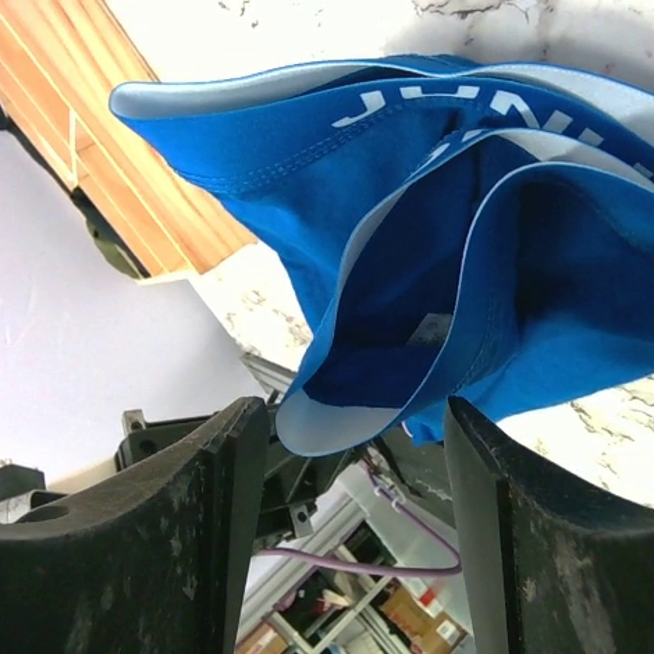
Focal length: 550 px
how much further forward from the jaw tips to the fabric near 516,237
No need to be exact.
~3 cm
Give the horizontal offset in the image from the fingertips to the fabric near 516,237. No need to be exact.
right by 4 cm
